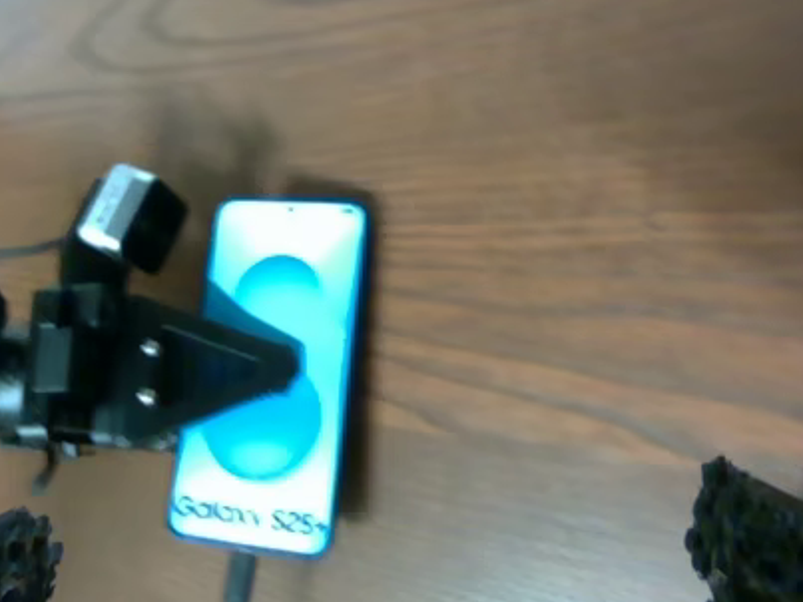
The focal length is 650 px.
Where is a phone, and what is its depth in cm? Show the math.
Location: (260, 453)
Edge pixels: (247, 547), (295, 199)
Span in pixels = sqrt((295 - 247)^2 + (547 - 199)^2) = 351 px
Actual span ≈ 16.4 cm
Distance from the camera = focal length * actual span / span in pixels = 650 * 16.4 / 351 = 30.4 cm
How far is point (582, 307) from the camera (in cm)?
24.3
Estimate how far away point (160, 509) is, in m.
0.36
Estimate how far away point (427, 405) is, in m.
0.27
